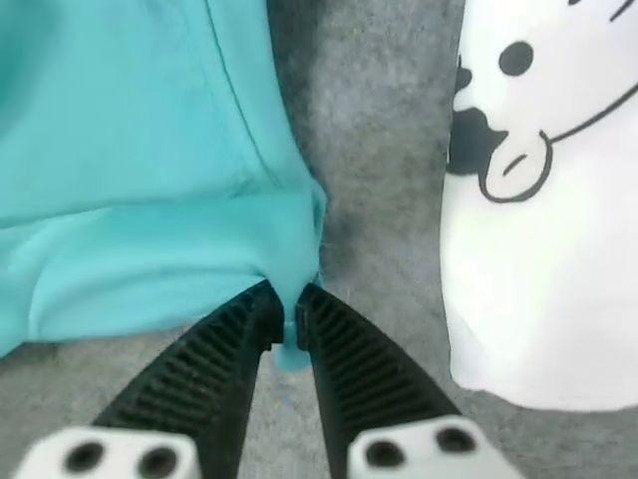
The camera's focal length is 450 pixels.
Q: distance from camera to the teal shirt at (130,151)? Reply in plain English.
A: Roughly 15.7 cm from the viewpoint.
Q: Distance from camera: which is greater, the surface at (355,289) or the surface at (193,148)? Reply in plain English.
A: The more distant is the surface at (355,289).
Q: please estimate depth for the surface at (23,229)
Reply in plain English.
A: 16.5 cm.
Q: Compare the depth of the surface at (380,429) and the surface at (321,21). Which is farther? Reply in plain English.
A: I think the surface at (321,21).
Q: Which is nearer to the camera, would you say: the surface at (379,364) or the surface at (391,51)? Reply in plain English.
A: The surface at (379,364) is nearer the lens.
